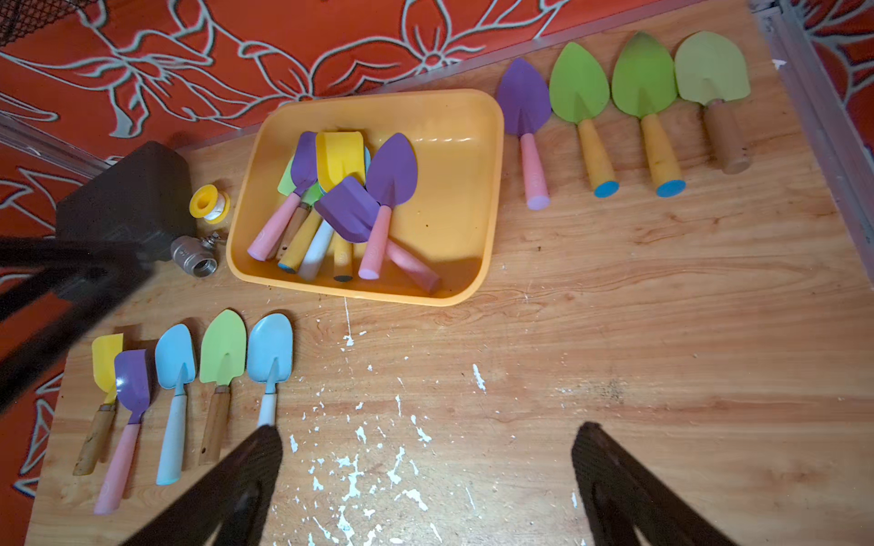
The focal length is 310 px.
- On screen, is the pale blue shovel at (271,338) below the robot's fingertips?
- No
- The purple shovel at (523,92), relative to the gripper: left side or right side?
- Right
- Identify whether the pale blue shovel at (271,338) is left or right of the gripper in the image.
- Left
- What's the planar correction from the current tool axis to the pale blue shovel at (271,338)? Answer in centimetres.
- Left by 22.3 cm, down by 19.0 cm
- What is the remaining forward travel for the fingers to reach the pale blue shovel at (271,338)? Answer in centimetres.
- 28.0 cm
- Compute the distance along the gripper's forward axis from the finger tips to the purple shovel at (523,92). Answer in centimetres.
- 41.9 cm
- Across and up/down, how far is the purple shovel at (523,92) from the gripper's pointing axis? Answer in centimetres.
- Right by 12.9 cm, up by 10.0 cm
